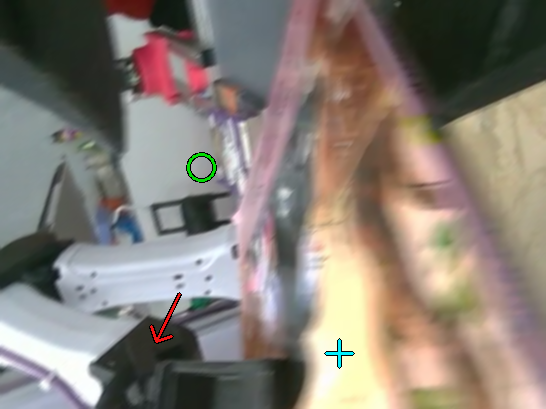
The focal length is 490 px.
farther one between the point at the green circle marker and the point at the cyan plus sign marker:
The point at the green circle marker.
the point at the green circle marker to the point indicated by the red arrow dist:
240.7 cm.
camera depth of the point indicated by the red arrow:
30.3 cm.
